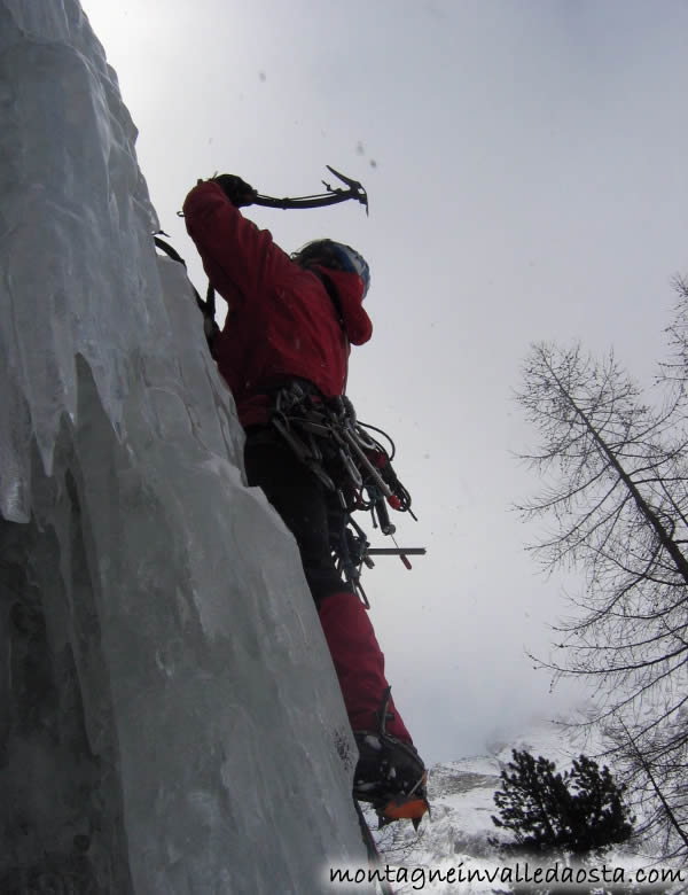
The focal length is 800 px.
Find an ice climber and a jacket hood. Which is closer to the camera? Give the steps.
Ice climber: pixel (266, 363), depth ≈ 220.9 cm
Jacket hood: pixel (351, 304), depth ≈ 253.6 cm
Comparison: 220.9 < 253.6
Answer: ice climber
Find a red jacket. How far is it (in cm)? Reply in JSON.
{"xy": [271, 306], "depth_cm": 227.9}
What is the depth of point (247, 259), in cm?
226.1
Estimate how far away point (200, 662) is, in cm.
138.3
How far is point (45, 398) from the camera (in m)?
1.339
